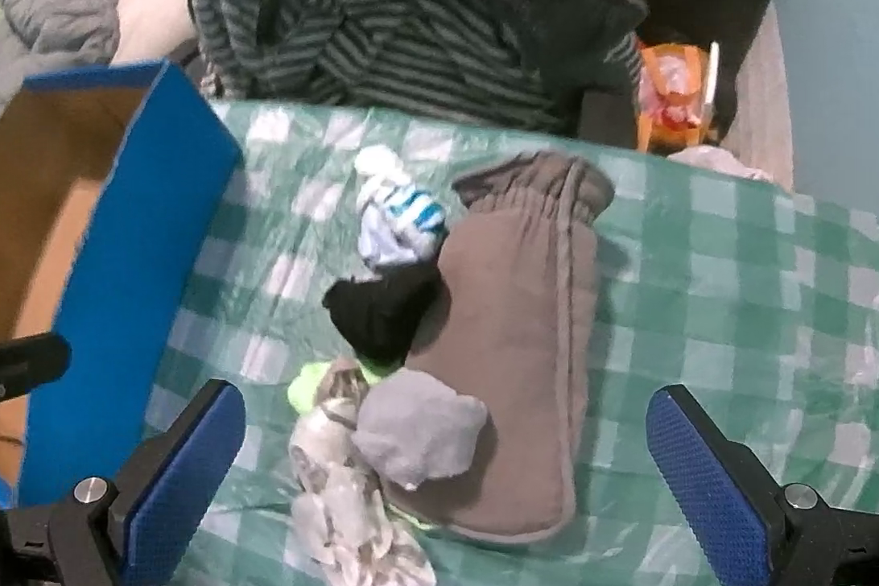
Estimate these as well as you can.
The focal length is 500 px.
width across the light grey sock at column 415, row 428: 0.058 meters
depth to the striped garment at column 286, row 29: 0.544 meters
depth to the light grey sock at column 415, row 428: 0.211 meters
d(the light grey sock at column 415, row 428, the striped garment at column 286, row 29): 0.516 meters
